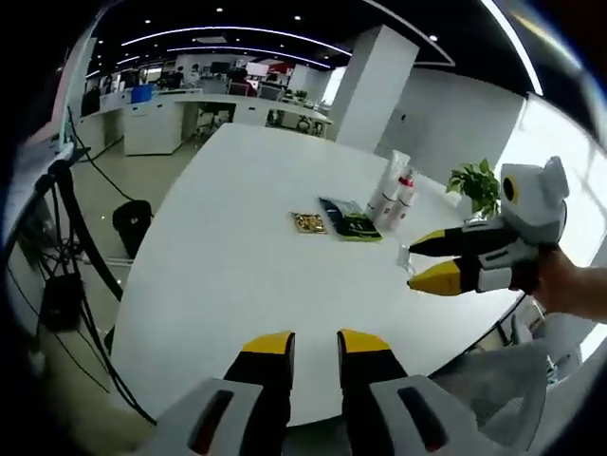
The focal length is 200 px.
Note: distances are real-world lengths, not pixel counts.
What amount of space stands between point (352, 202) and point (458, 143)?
275.2 cm

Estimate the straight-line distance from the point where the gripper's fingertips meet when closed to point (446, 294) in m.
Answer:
0.116

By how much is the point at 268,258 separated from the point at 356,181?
0.482 meters

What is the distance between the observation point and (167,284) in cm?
20.8

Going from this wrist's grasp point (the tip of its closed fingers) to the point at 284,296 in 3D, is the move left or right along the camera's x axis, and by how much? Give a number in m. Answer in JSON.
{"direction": "left", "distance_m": 0.037}

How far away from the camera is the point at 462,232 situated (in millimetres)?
177

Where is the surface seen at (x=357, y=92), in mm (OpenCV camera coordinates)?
(590, -1993, 2125)

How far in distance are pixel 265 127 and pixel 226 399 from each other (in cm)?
112.1

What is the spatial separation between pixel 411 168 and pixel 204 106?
12.458ft

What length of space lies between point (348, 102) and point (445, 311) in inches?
111.20

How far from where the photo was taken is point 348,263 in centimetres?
34.9

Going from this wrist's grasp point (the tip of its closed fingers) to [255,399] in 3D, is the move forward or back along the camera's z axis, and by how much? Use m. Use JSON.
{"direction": "back", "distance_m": 0.079}

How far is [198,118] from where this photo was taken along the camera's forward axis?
2535 millimetres

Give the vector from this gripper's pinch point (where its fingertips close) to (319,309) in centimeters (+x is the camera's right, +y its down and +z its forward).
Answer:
(1.0, 4.4, 13.9)

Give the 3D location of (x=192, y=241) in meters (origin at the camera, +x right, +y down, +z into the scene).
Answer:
(-0.191, 0.002, 0.274)

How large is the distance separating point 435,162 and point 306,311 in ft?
10.218

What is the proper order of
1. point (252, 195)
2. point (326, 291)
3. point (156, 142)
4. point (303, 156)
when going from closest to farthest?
1. point (326, 291)
2. point (252, 195)
3. point (303, 156)
4. point (156, 142)

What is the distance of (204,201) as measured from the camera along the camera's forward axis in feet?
1.151

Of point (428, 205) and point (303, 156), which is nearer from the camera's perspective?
point (303, 156)

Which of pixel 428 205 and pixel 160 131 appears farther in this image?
pixel 160 131

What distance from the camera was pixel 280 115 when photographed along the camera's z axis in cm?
406.2

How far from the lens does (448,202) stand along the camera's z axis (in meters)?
1.026

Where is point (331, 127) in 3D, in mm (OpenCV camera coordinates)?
(274, -1703, 2692)

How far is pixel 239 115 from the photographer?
1.824 meters

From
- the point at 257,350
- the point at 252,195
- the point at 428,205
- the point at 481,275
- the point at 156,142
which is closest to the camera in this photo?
the point at 257,350

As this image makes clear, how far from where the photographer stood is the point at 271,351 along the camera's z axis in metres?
0.079

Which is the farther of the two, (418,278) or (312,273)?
(312,273)
